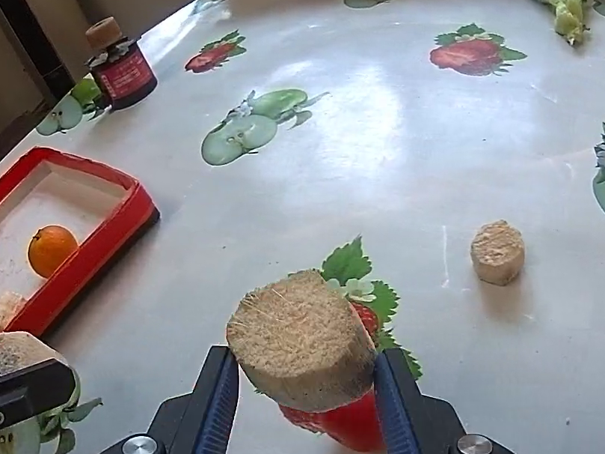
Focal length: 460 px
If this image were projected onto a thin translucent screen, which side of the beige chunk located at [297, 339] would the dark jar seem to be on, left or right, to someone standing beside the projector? left
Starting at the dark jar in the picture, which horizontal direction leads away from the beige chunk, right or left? left
